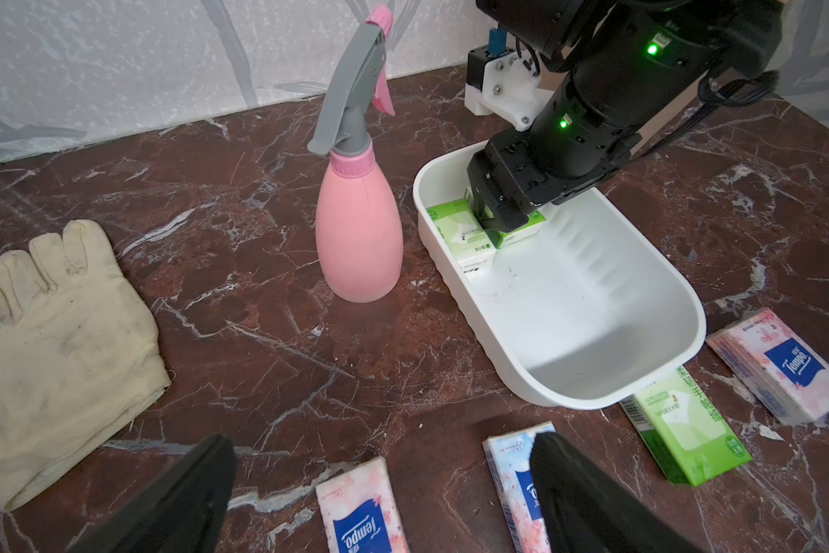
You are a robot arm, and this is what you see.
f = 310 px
Which way is the box at pixel column 508, row 449 from the fingertips, left or right, and how far?
=> right: 9.3 cm
Fingertips to the cream glove: how far?
=> 38.0 cm
hey which is nearer the gripper tips, the pink packet at pixel column 362, row 522 or the green packet at pixel column 691, row 441?
=> the pink packet
The box at pixel column 508, row 449: how far above or below the gripper axis, as the wrist camera sees it?
=> down: 12.4 cm
What's the approach-axis offset to the box at pixel column 508, row 449 from the fingertips?
=> 8.7 cm
